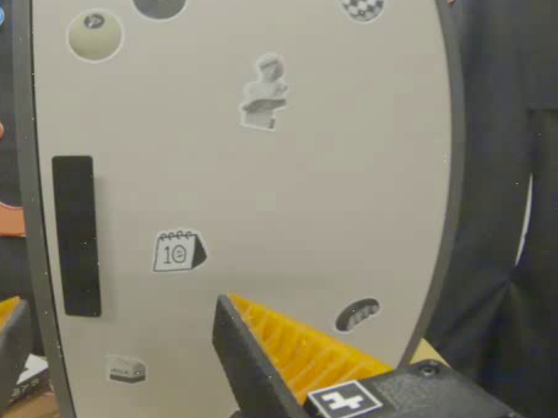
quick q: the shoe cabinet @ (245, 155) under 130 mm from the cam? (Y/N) N
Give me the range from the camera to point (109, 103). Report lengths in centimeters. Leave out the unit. 27.8
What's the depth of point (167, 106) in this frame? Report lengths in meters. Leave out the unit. 0.289
